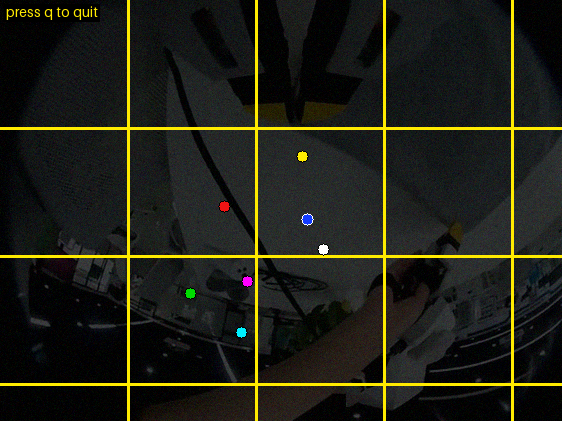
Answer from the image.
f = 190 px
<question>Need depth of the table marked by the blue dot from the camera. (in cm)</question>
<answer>27.0 cm</answer>
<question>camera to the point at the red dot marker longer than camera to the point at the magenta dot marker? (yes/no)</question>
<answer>No</answer>
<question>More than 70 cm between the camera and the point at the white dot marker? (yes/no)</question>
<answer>No</answer>
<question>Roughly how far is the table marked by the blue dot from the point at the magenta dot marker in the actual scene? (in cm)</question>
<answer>35.8 cm</answer>
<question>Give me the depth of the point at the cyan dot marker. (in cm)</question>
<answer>503.2 cm</answer>
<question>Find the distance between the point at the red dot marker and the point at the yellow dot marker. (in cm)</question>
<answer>15.4 cm</answer>
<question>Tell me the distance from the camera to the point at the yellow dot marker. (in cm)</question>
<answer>18.1 cm</answer>
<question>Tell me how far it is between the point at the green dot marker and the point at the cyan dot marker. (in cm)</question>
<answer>212.4 cm</answer>
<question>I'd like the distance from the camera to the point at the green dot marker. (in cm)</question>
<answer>501.0 cm</answer>
